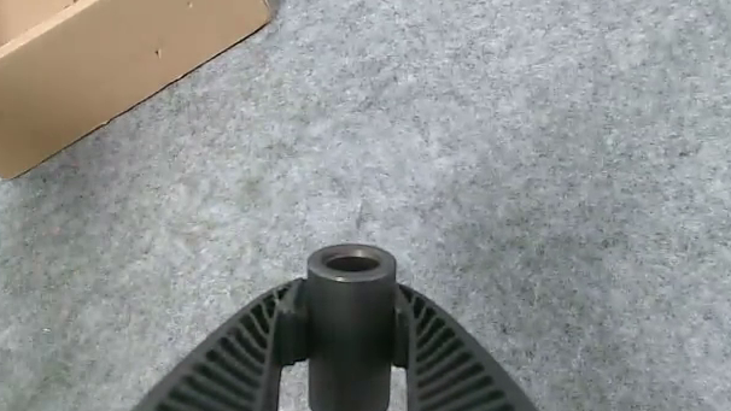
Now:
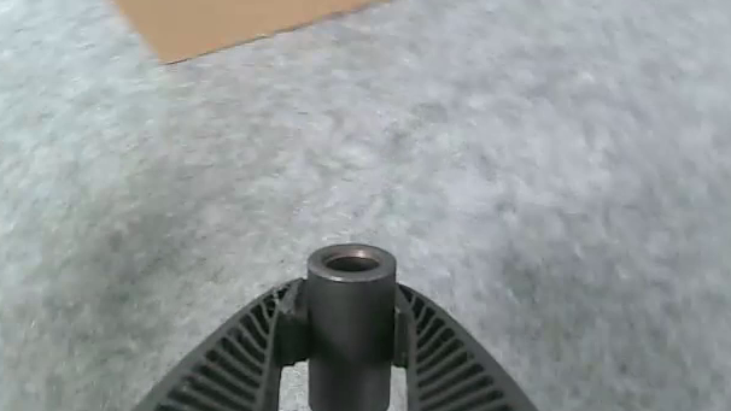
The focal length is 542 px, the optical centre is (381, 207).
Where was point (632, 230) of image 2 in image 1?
[480, 205]
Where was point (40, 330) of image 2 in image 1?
out of view
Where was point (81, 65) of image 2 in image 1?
out of view
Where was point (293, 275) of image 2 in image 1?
[183, 348]
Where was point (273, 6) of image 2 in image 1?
[100, 95]
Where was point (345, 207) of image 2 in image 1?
[219, 266]
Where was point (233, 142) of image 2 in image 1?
[94, 238]
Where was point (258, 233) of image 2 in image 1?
[139, 318]
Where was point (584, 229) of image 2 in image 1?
[439, 217]
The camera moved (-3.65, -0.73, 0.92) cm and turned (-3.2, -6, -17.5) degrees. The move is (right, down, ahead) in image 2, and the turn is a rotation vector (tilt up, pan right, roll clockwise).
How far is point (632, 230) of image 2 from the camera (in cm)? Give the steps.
In image 1: (480, 205)
Lens distortion: small
Without the rotation = (480, 205) rotated by (3.2, 6, 17.5) degrees = (540, 214)
Shift in x = 540 - 632 = -92 px
Pixels from centre = 540 - 381 = 159 px
Depth = (focal length × move right - pixels from centre × move ahead) / shift = (542 × (-3.65) - 159 × 0.92) / (-92) = (-1978.3 - 146.28) / (-92) = -2124.58 / (-92) = 23.1 cm
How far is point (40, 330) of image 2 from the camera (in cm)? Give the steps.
In image 1: out of view, so can't triangulate
Estimated depth ≈ 26.2 cm
